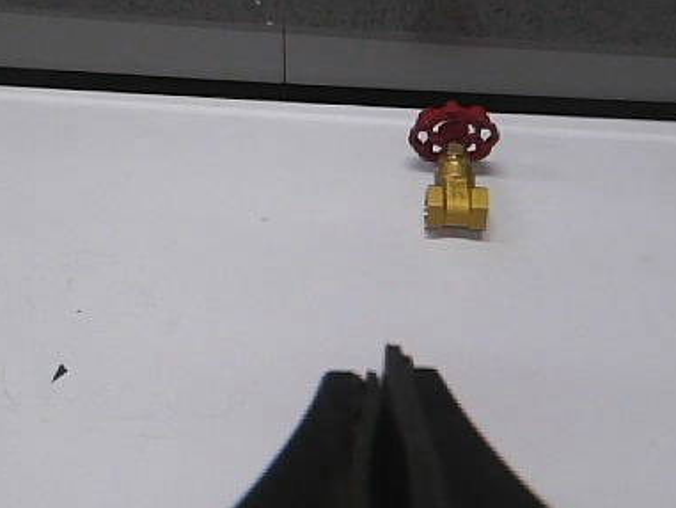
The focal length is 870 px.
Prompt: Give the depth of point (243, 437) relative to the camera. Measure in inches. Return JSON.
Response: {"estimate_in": 15.1}

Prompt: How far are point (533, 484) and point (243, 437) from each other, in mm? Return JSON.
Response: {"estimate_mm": 126}

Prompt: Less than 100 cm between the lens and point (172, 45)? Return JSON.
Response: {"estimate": true}

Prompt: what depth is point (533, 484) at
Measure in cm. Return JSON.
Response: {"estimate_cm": 36.9}

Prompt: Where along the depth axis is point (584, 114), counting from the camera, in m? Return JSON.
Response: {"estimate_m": 0.570}

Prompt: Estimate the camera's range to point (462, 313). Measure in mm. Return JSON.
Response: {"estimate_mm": 440}

